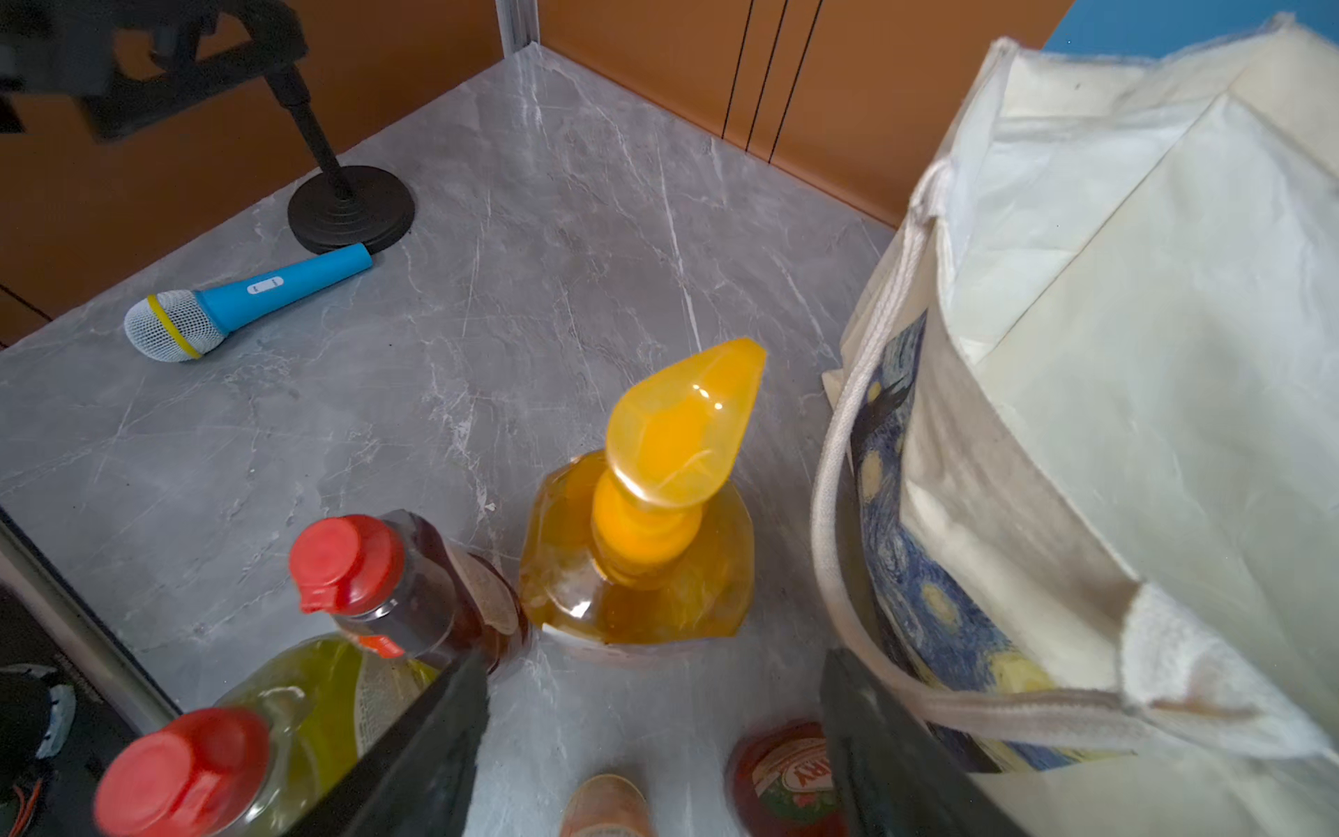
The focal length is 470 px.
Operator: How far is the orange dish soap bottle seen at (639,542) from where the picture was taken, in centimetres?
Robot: 13.8 cm
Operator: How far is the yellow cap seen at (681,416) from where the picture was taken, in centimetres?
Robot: 11.2 cm
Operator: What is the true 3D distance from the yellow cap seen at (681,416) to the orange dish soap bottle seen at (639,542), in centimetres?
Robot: 4.4 cm
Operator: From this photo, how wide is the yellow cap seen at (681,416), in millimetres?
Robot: 31 mm
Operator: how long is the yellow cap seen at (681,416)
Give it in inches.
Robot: 2.5 in
